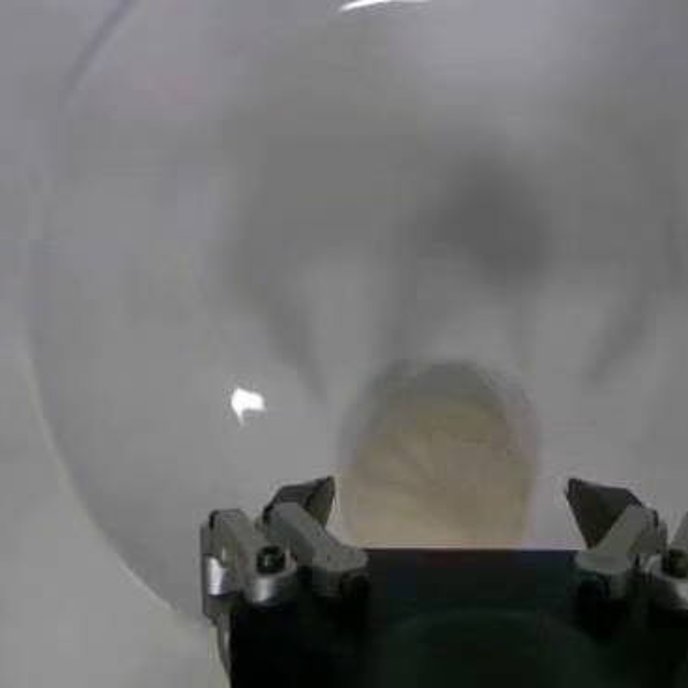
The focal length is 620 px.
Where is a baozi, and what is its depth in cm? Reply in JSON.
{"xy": [438, 455], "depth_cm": 25.4}
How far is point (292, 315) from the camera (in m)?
0.259
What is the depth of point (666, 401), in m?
0.283
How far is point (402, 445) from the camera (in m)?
0.255
